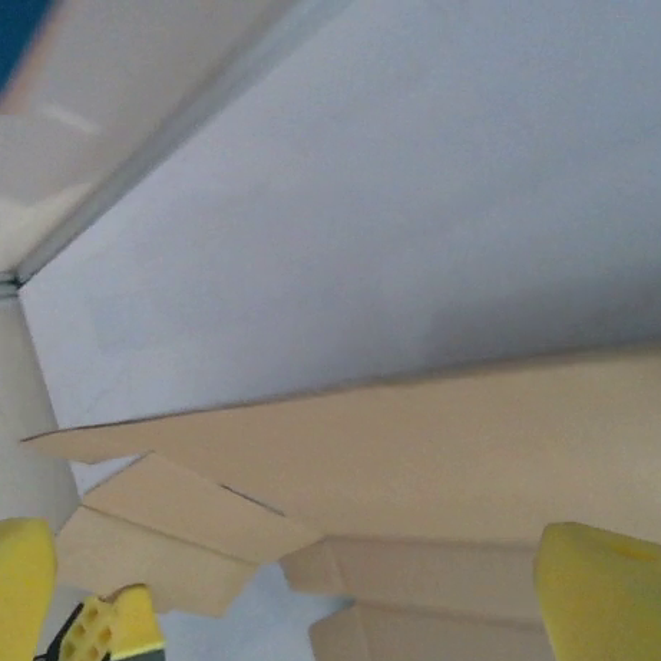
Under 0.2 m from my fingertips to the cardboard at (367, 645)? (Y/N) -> N.
